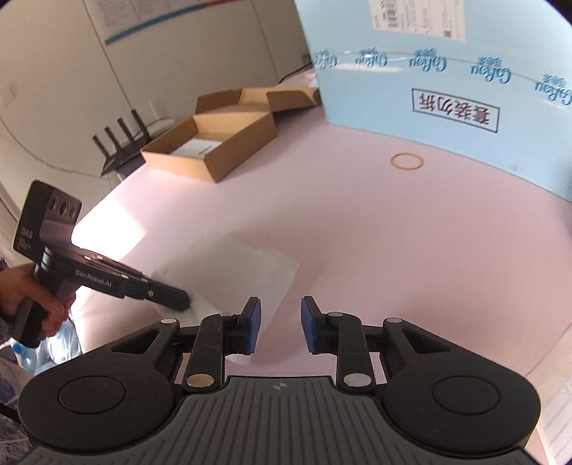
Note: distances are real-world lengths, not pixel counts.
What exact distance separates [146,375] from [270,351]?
161 mm

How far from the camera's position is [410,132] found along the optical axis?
13.60 inches

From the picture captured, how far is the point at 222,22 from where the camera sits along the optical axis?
1393mm

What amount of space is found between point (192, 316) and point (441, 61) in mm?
417

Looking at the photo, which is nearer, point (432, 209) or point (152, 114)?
point (432, 209)

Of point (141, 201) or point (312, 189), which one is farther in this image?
point (141, 201)

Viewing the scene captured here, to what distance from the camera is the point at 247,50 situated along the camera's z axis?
1.632 metres

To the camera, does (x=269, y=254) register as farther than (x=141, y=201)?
No

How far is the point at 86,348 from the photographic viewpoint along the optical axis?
25.2 centimetres

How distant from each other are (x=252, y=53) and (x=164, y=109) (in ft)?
2.733

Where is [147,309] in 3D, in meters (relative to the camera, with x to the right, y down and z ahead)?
(-0.148, 0.079, 0.270)

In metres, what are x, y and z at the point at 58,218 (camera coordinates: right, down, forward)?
(-0.231, -0.022, 0.209)

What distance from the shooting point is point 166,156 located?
0.451 metres

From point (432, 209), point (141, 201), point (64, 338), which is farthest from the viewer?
point (64, 338)

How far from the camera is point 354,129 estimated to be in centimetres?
42.2

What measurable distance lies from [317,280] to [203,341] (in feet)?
0.561

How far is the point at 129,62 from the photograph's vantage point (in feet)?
3.678

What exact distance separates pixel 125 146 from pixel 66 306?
1.282 meters

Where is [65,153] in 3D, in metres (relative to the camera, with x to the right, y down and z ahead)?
(-1.171, -0.475, 1.071)

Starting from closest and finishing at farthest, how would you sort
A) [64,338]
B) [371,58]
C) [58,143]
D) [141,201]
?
[371,58]
[141,201]
[64,338]
[58,143]

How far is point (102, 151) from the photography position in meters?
1.176

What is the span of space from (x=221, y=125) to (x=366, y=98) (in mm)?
334

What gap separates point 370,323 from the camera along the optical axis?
195mm
